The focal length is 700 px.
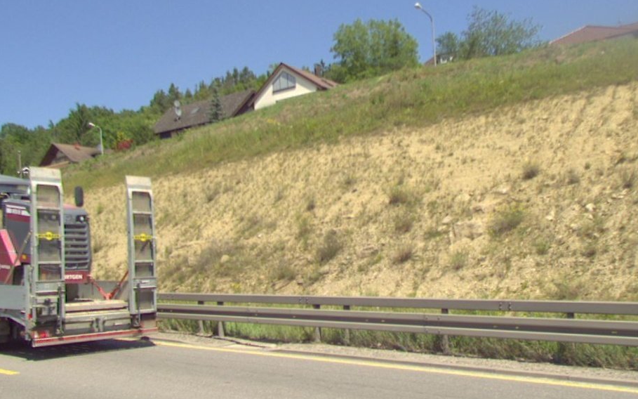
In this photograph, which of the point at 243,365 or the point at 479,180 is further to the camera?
the point at 479,180

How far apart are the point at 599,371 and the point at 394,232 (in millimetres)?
10397

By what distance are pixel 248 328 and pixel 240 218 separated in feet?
35.8

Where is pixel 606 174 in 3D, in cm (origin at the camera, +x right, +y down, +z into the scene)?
(704, -58, 1728)

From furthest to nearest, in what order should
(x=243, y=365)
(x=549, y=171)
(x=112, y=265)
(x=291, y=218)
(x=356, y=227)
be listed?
(x=291, y=218) → (x=356, y=227) → (x=549, y=171) → (x=112, y=265) → (x=243, y=365)

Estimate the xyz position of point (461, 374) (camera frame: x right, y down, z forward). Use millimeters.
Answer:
(1908, 2268, 9203)

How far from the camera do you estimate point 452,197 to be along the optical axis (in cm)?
1957

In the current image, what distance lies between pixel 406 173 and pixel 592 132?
5.58 meters

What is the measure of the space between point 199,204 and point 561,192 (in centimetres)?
1548

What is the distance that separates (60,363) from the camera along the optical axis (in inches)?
444

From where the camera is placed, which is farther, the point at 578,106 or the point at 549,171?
the point at 578,106

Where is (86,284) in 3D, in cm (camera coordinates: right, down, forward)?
(-368, 131, 1102)

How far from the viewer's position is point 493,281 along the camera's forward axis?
49.3 ft

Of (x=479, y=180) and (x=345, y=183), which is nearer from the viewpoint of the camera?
(x=479, y=180)

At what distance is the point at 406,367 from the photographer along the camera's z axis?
998 cm

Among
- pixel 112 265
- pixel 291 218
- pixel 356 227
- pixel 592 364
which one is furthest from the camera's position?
pixel 291 218

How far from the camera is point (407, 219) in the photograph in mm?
19268

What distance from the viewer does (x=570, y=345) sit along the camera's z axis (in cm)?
939

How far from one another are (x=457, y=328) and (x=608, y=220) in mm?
6748

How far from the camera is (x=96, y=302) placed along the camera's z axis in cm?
1113

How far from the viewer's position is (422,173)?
21763 millimetres

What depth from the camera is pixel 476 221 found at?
57.3 feet

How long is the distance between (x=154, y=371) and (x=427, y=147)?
15335mm
